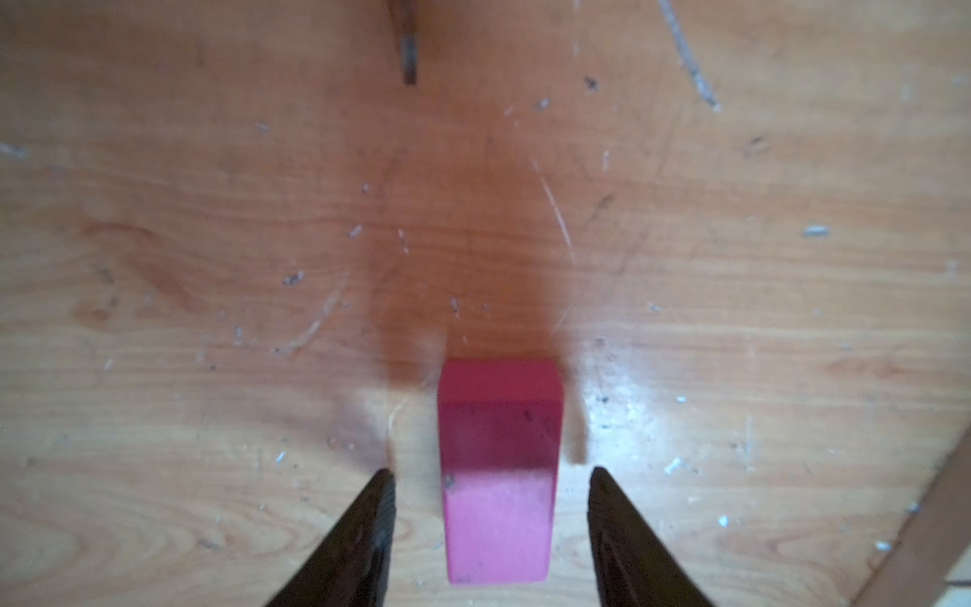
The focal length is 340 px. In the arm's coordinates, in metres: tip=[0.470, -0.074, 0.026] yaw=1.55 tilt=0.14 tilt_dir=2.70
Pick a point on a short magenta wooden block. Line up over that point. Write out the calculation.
Short magenta wooden block: pixel (499, 524)
Spot straight below the gripper: (491, 485)
Offset right in the image ≈ 0.002 m
Offset up in the image ≈ -0.003 m
Image right, in the arm's axes = (cos(yaw), sin(yaw)) = (cos(1.55), sin(1.55)) = (0.021, 1.000)
Image up, in the arm's axes = (-sin(yaw), cos(yaw)) = (-1.000, 0.021)
Move = offset right × image right + offset up × image up = 0.002 × (0.021, 1.000) + (-0.003) × (-1.000, 0.021) = (0.003, 0.002) m
Goal = tip + move = (0.470, -0.074) + (0.003, 0.002) = (0.473, -0.072) m
Length of the move = √(0.003² + 0.002²) = 0.004 m
Lined up before the move (within 0.02 m)? 0.004 < 0.02, so yes
